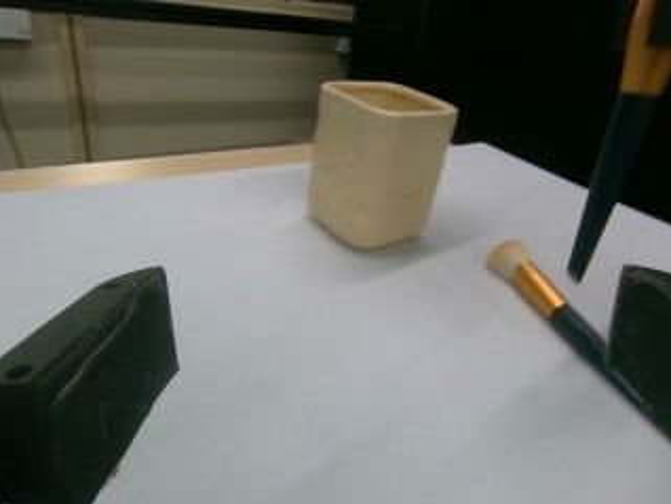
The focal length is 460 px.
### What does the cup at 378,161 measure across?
9.7 cm

